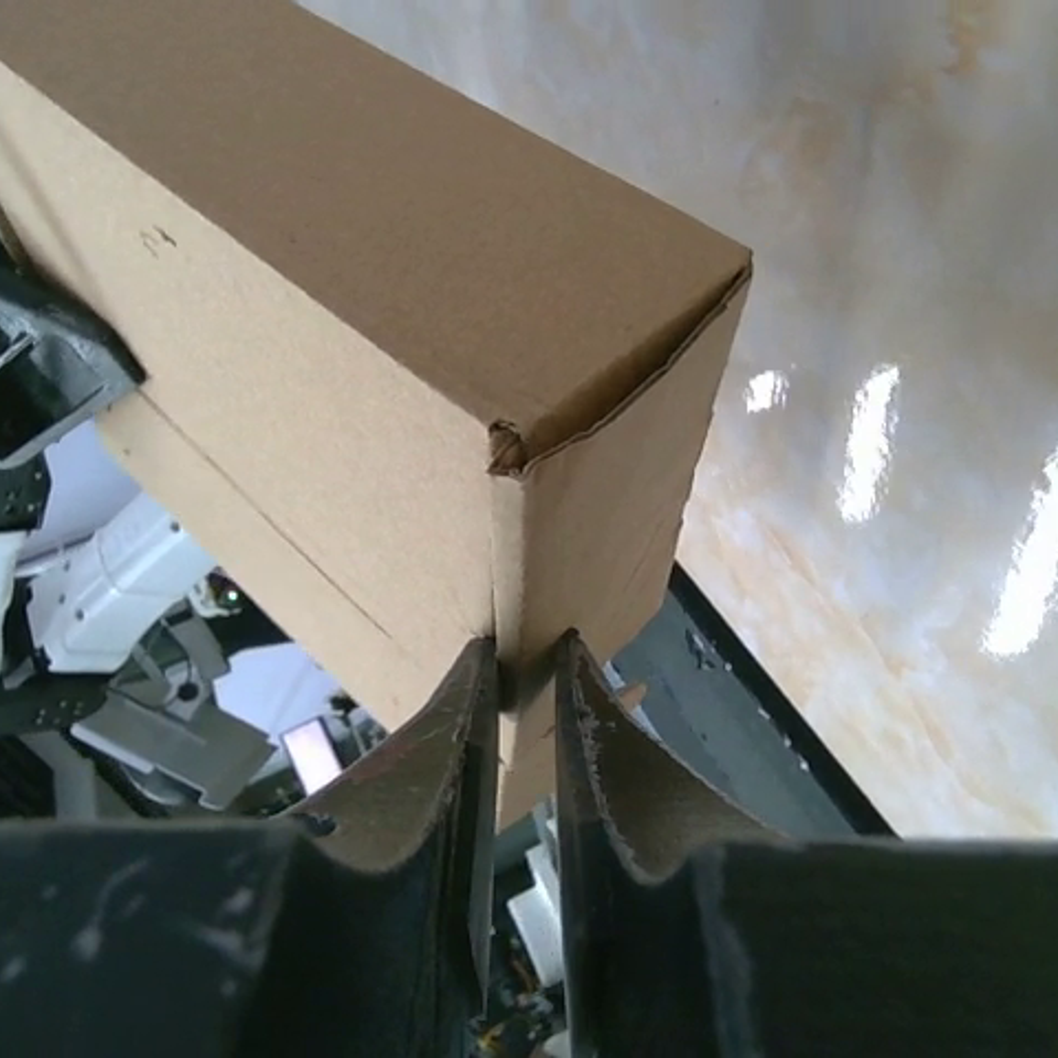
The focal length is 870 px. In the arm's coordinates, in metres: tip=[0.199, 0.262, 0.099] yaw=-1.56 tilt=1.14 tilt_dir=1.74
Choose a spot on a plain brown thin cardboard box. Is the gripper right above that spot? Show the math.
Plain brown thin cardboard box: at (433, 347)
Spot straight below the gripper: (949, 477)
Offset right in the picture: about -0.019 m
Offset up in the picture: about 0.056 m
Picture right, in the arm's axes = (cos(yaw), sin(yaw)) = (cos(-1.56), sin(-1.56)) = (0.011, -1.000)
Picture up, in the arm's axes = (-sin(yaw), cos(yaw)) = (1.000, 0.011)
Move = offset right * picture right + offset up * picture up = -0.019 * (0.011, -1.000) + 0.056 * (1.000, 0.011) = (0.056, 0.020) m
Target = tip + move = (0.199, 0.262) + (0.056, 0.020) = (0.255, 0.282) m
Length of the move = sqrt(0.056^2 + 0.020^2) = 0.059 m
Lined up (within 0.02 m)? 0.059 >= 0.02, so no
